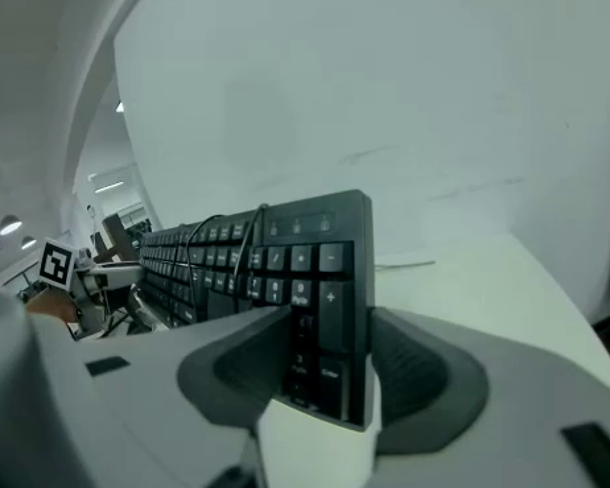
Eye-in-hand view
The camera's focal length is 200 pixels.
Is the spot at (213, 83) farther from the camera than the spot at (486, 90)?
Answer: yes
What is the distance between the camera and the spot at (380, 42)? Reply in plain English.
Answer: Estimated at 283 millimetres.
Assess if the spot at (473, 263) is at a larger distance from the camera than the spot at (237, 201).
Answer: no
The spot at (448, 156) — depth? Reply in plain English.
Answer: Close to 360 millimetres.
How far does the spot at (427, 186) lie from the point of view of this shot? Reply in plain English.
Answer: Close to 416 millimetres.
Say how far the spot at (486, 90) is from the spot at (473, 263). Reply in plain English.
Answer: Looks like 405 millimetres.
